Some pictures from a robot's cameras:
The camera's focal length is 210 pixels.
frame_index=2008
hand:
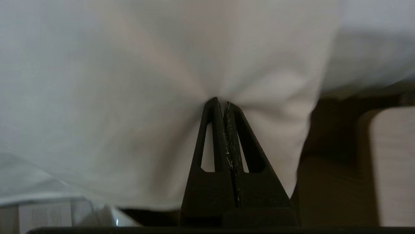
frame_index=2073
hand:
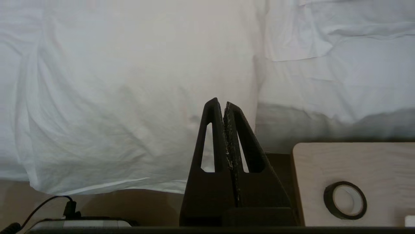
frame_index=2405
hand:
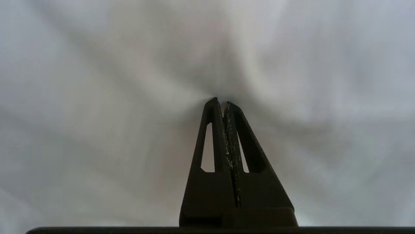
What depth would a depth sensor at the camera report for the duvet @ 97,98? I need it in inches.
3.9 in

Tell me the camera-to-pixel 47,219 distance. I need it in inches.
5.7 in

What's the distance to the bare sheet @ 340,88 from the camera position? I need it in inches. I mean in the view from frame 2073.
14.0 in

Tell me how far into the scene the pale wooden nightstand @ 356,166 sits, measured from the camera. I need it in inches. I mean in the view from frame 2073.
13.9 in

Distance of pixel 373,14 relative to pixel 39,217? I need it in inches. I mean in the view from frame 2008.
23.7 in

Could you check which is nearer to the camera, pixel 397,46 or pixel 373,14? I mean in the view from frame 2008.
Pixel 373,14

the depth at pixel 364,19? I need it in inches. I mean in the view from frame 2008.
5.4 in

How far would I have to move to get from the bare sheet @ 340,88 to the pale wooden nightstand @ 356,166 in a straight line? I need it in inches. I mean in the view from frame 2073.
5.3 in

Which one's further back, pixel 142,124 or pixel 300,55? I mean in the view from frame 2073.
Pixel 300,55

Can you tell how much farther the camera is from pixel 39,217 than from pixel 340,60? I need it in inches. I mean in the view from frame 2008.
9.8 in

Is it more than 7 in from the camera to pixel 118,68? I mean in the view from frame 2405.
No

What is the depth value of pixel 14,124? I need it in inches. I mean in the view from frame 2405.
4.1 in

